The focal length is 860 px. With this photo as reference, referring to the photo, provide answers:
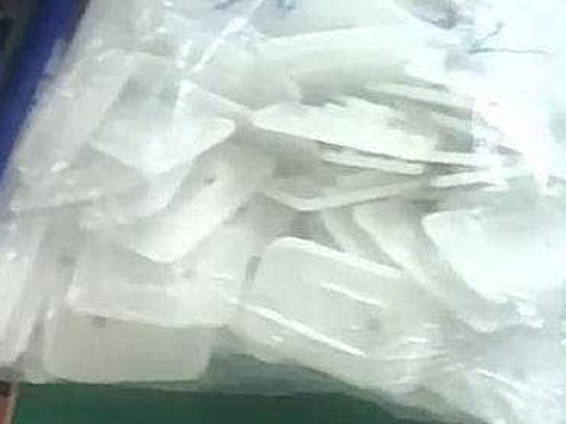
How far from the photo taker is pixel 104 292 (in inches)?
12.82

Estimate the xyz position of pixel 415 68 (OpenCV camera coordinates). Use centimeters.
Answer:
(5.1, -5.6, 32.9)

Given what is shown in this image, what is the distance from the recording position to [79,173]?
0.35m

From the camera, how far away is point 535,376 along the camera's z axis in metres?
0.32

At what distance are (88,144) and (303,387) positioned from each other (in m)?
0.13

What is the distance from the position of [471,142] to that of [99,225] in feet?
0.47

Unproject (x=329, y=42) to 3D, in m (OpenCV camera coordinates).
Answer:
(0.018, -0.066, 0.332)

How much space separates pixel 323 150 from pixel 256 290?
60 mm

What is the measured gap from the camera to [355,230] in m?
0.32

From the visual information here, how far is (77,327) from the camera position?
341mm

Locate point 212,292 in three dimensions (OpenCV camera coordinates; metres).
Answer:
(-0.026, 0.029, 0.321)

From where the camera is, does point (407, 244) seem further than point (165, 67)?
No

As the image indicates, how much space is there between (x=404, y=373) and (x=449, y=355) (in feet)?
0.06

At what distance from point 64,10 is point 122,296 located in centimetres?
56.4

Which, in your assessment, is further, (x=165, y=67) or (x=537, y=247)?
(x=165, y=67)

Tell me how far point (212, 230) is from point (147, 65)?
7.6 cm

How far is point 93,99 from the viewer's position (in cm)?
35.8

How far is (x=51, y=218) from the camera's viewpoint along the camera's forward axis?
0.35 meters

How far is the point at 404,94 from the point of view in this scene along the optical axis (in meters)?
0.33

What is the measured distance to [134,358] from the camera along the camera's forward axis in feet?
1.10

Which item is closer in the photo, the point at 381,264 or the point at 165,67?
the point at 381,264
